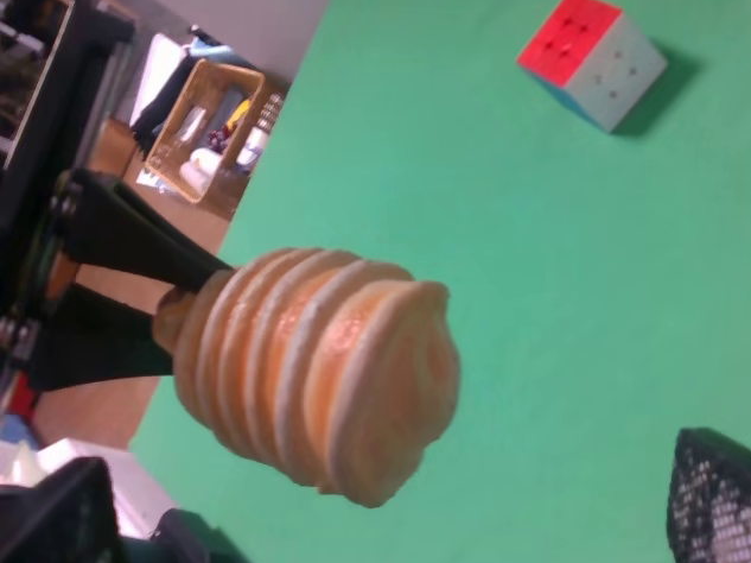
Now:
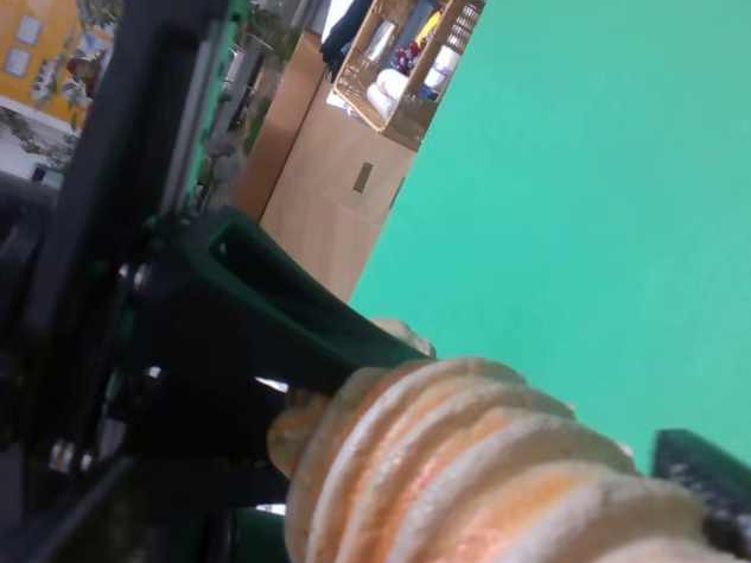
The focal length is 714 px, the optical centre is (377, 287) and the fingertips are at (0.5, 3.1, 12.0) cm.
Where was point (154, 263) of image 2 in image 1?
[76, 193]
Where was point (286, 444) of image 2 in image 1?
[167, 326]
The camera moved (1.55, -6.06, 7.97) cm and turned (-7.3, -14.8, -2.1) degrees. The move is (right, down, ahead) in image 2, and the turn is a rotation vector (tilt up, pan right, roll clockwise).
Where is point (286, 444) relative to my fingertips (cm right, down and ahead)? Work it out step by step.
Match in image 1: (167, 326)
Lens distortion: small
With the camera's turn undone = (167, 326) rotated by (7.3, 14.8, 2.1) degrees = (358, 231)
Parallax in y = 231 - 444 = -213 px
Pixels from centre = 231 - 287 = -56 px
Depth = (focal length * move down - pixels from centre * move ahead) / parallax = (714 * (-6.06) - (-56) * 7.97) / (-213) = (-4326.84 - (-446.32)) / (-213) = -3880.52 / (-213) = 18.2 cm
Right of the camera = (x - centre x) * depth / focal length = (286 - 377) * 18.2 / 714 = -2.3 cm
Down from the camera = (y - centre y) * depth / focal length = (444 - 287) * 18.2 / 714 = 4.0 cm
Offset = (right, down, depth) - fingertips = (-2.3, 4.0, 18.2) - (0.5, 3.1, 12.0) = (-2.8, 0.9, 6.2) cm
Between the fingers? no
